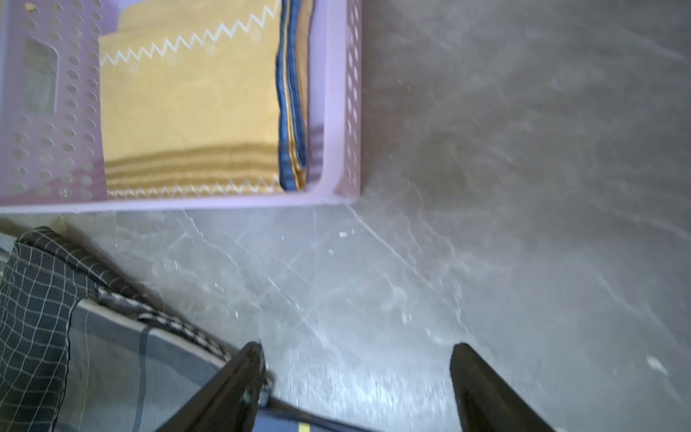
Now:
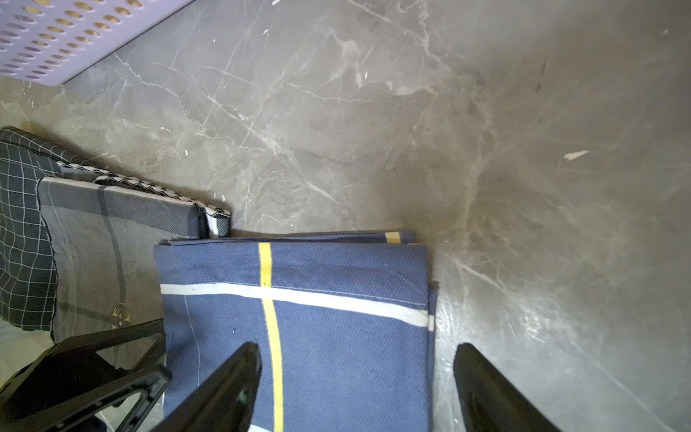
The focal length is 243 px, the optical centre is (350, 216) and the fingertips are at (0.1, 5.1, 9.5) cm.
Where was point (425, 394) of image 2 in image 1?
out of view
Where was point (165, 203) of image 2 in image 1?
[212, 365]
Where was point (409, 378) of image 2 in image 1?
out of view
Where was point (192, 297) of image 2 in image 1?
out of view
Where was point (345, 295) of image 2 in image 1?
out of view
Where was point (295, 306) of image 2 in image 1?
out of view
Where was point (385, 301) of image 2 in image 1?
out of view
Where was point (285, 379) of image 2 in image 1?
out of view
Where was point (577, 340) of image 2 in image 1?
out of view
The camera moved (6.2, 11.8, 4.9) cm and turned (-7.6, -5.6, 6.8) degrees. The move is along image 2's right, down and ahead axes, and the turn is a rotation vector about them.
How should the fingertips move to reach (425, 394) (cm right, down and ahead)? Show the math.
Same point in image 1: out of view, so can't triangulate
Estimated depth ≈ 13.7 cm
Right of the camera ≈ 4.3 cm
Down from the camera ≈ 9.4 cm
From the fingertips = (right, down, depth) − fingertips = (4.3, 9.4, 13.7) − (0.1, 5.1, 9.5) = (4.2, 4.3, 4.2) cm
Between the fingers? no
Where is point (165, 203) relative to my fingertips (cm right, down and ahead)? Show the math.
Same point in image 1: (212, 365)
Lens distortion: small, but non-square pixels can throw off triangulation
Estimated depth ≈ 19.8 cm
Right of the camera = (x − centre x) × depth ÷ focal length = (165 − 350) × 19.8 ÷ 243 = -15.1 cm
Down from the camera = (y − centre y) × depth ÷ focal length = (203 − 216) × 19.8 ÷ 243 = -1.1 cm
From the fingertips = (right, down, depth) − fingertips = (-15.1, -1.1, 19.8) − (0.1, 5.1, 9.5) = (-15.2, -6.2, 10.3) cm
Between the fingers? no
